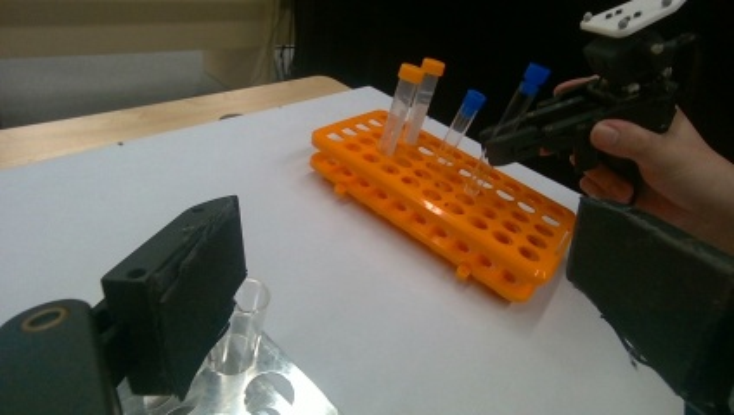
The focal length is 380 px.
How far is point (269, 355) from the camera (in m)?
0.15
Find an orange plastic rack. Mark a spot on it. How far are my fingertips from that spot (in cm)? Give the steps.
Where the fingertips would meet: at (400, 214), depth ~ 11.2 cm
Orange plastic rack: at (501, 230), depth ~ 30.3 cm
Forward = object depth - fingertip depth = 30.3 - 11.2 = 19.1 cm
Right of the fingertips ~ 9.9 cm
Down from the fingertips ~ 1.7 cm
Straight-line distance = sqrt(forward**2 + right**2 + down**2) = sqrt(19.1**2 + 9.9**2 + 1.7**2) = 21.6 cm
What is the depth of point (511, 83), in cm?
103.3
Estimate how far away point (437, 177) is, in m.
0.35
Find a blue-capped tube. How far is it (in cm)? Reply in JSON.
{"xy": [473, 102], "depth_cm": 31.4}
